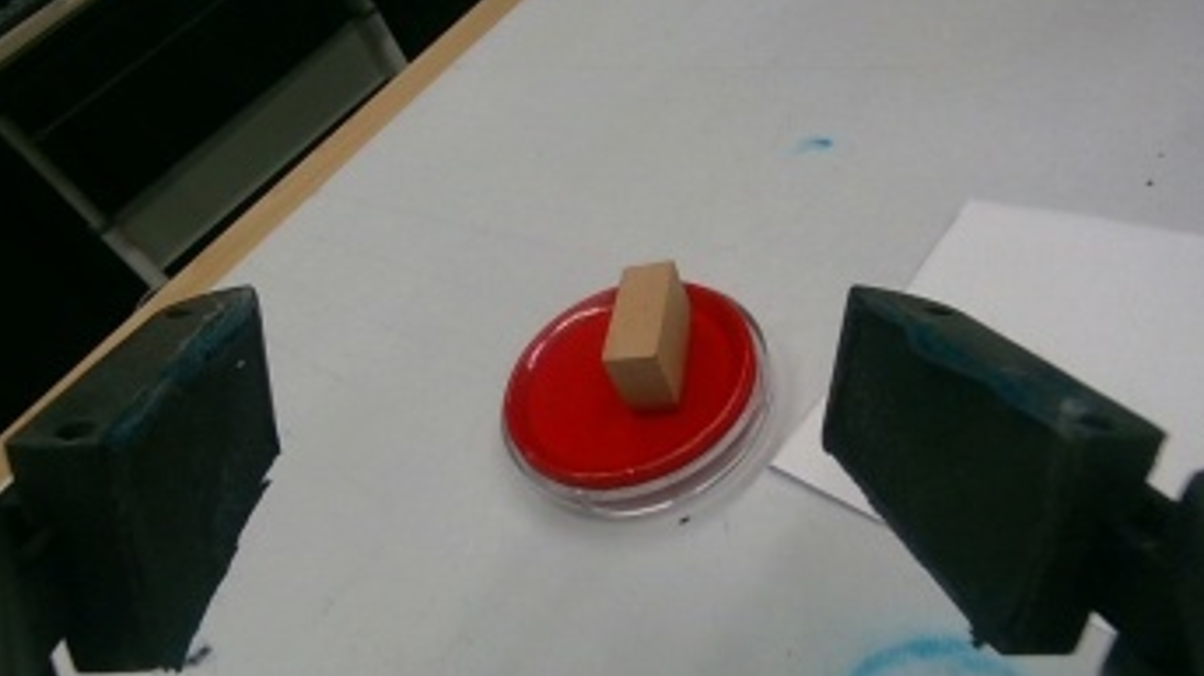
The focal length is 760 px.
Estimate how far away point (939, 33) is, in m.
0.286
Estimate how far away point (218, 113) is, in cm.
160.0
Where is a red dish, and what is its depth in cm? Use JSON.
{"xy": [565, 418], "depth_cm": 22.3}
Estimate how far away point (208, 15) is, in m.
1.521
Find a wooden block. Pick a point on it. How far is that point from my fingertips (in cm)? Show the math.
Where the fingertips would meet: at (545, 349), depth ≈ 10.8 cm
Wooden block: at (645, 334), depth ≈ 19.7 cm
Forward = object depth - fingertip depth = 19.7 - 10.8 = 8.9 cm
Right of the fingertips ≈ 3.0 cm
Down from the fingertips ≈ -0.8 cm
Distance = sqrt(forward^2 + right^2 + down^2) = sqrt(8.9^2 + 3.0^2 + (-0.8)^2) = 9.4 cm
